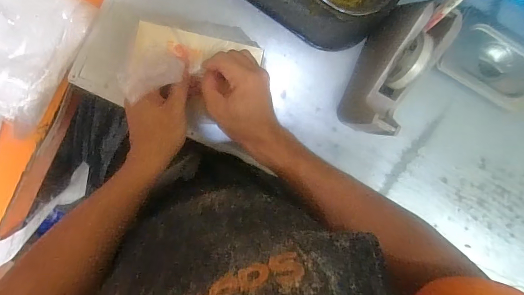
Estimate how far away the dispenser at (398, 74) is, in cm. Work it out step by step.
Opposite edges: (434, 0), (355, 129)
Real size ≈ 22.3 cm
Apparent size = √((434 - 355)² + (129 - 0)²) = 151 px
Focal length ≈ 340 px
Distance from the camera = focal length · real size / apparent size = 340 · 22.3 / 151 = 50.2 cm
